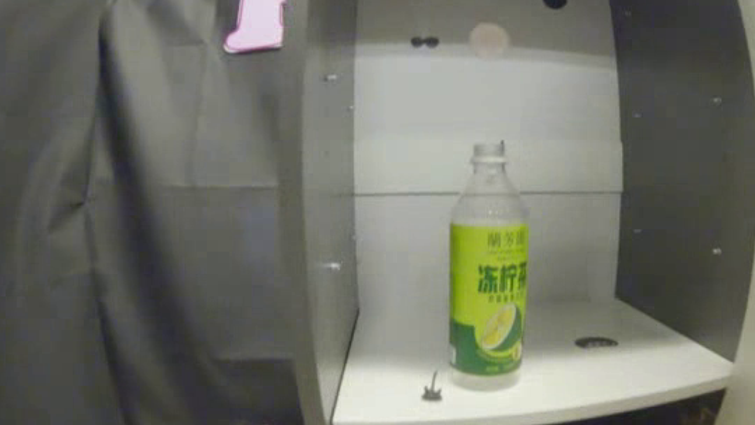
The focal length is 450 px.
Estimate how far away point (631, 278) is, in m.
0.577
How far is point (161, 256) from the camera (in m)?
0.855
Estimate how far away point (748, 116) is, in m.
0.329
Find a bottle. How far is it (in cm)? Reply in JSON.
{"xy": [490, 220], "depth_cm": 34.4}
